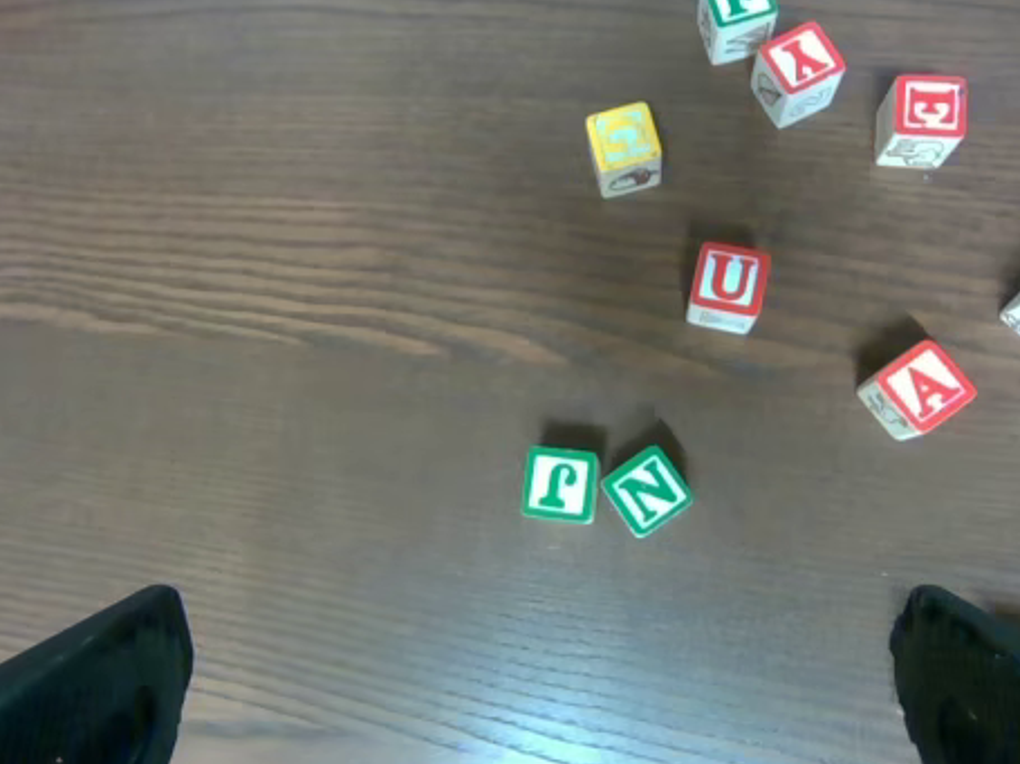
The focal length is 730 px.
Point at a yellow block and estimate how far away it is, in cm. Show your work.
Position in the image: (626, 146)
Opposite edges: (593, 146), (653, 128)
Span in pixels = √((653 - 593)² + (146 - 128)²) = 63 px
Real span ≈ 2.9 cm
Depth = focal length × real span / span in pixels = 730 × 2.9 / 63 = 33.6 cm
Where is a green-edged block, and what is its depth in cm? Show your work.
Position in the image: (646, 487)
Opposite edges: (626, 462), (666, 519)
Span in pixels = √((666 - 626)² + (519 - 462)²) = 70 px
Real span ≈ 2.9 cm
Depth = focal length × real span / span in pixels = 730 × 2.9 / 70 = 30.2 cm
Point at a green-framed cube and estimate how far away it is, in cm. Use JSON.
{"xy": [731, 28], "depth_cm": 34.9}
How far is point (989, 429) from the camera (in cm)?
32.1
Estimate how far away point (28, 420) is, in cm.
39.3
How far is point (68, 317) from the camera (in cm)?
40.2
